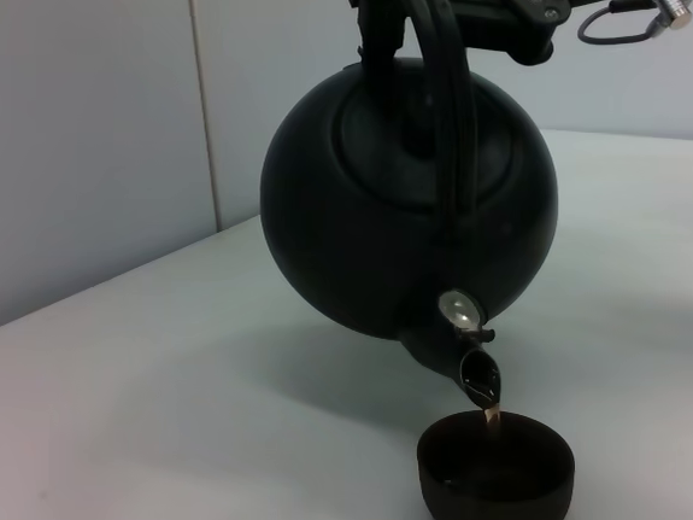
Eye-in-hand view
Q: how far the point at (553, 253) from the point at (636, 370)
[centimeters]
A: 14.6 centimeters
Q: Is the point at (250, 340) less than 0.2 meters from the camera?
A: no
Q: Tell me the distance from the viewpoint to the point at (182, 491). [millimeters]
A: 275 millimeters
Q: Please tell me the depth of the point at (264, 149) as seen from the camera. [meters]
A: 0.572 meters
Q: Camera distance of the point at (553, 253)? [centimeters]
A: 47.5 centimeters
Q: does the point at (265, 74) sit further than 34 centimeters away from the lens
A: yes
